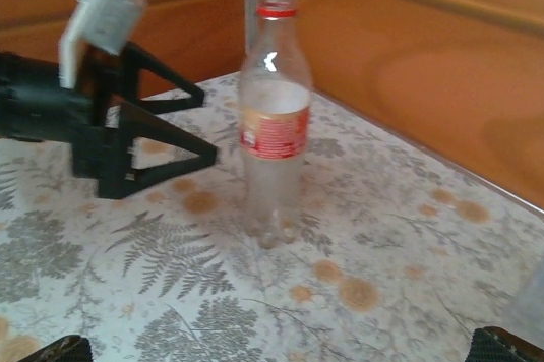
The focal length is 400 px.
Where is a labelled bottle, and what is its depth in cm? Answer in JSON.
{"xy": [276, 83], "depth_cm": 31.0}
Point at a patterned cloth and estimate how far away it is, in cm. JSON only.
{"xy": [320, 346], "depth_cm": 34.2}
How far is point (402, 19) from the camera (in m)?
0.571
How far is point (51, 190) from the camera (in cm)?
48.7
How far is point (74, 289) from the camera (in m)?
0.379
